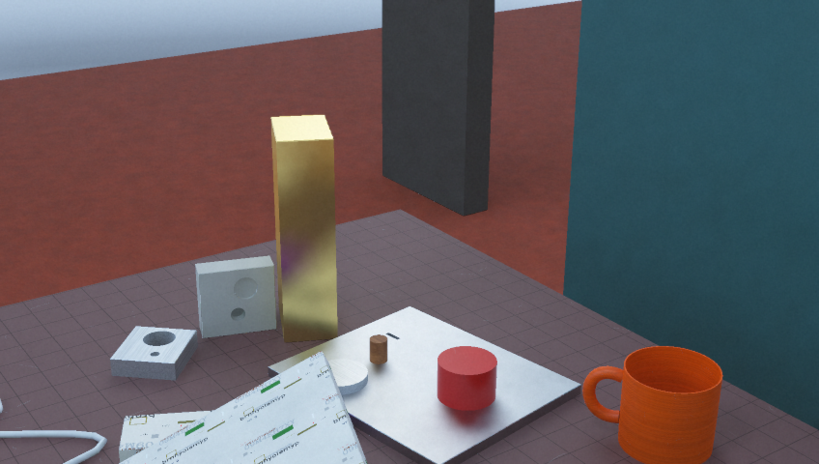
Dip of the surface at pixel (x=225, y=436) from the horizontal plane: 26 deg
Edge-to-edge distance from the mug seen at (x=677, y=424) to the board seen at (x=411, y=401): 0.038 m
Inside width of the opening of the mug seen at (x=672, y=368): 0.072 m
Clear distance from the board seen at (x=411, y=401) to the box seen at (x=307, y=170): 0.010 m
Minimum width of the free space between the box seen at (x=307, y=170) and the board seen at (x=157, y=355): 0.078 m
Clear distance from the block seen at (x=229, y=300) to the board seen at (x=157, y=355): 0.016 m
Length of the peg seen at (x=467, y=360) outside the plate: 0.033 m
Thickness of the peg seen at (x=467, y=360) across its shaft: 0.049 m
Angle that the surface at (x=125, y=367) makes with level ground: 90 deg
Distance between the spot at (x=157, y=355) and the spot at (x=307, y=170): 0.208 m
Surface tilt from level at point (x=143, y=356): 2 deg
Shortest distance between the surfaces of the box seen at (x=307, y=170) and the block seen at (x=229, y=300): 0.005 m
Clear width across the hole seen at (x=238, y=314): 0.014 m
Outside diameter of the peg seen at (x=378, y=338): 0.016 m
